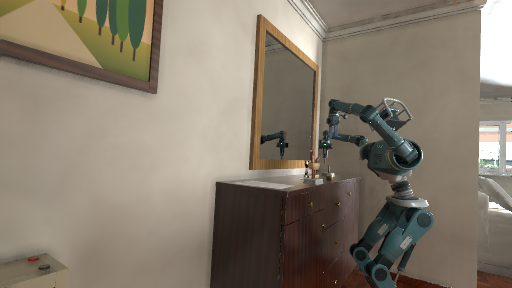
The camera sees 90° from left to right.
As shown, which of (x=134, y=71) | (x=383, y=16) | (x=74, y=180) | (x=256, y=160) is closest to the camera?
(x=74, y=180)

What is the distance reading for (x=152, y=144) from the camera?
111.9 cm

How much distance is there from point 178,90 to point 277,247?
887mm

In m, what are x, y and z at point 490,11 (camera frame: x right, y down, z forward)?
(2.119, -1.197, 2.313)

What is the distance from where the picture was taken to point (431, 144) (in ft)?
7.40

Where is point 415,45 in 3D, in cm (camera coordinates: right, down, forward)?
(147.7, -91.2, 237.1)

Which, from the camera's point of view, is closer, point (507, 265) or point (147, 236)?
point (147, 236)

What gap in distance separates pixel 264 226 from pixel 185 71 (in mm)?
859

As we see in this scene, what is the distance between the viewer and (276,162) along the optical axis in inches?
77.78

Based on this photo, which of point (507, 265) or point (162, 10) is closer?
point (162, 10)

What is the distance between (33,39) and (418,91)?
2.67 m

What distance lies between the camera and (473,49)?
2.14m

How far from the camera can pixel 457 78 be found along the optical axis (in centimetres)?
218.3

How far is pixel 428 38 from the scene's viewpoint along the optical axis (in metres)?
2.32

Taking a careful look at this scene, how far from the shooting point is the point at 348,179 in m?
2.14

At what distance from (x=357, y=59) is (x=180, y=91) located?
2095 millimetres

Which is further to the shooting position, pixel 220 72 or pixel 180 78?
pixel 220 72

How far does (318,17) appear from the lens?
253.6cm

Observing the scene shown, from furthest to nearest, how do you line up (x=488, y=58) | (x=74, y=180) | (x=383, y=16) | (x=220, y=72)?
(x=488, y=58) → (x=383, y=16) → (x=220, y=72) → (x=74, y=180)

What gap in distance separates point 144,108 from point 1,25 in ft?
1.56

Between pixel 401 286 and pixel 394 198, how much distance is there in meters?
1.14

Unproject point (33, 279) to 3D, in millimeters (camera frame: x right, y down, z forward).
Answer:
(-568, 346, 653)

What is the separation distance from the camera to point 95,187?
929mm
